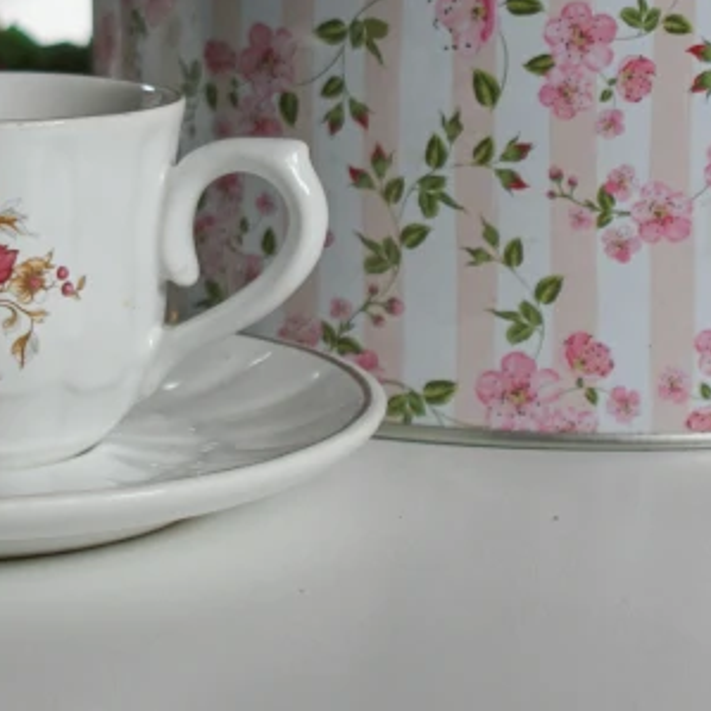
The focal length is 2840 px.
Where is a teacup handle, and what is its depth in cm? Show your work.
Position in the image: (284, 265)
Edge pixels: (158, 381), (284, 141)
Size in the image = √((284 - 158)² + (381 - 141)²) = 271 px
Actual size ≈ 5.1 cm
Distance = focal length · actual size / size in the image = 2840 · 5.1 / 271 = 53.4 cm
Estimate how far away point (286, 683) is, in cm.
45.6
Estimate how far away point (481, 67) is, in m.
0.56
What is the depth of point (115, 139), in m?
0.51
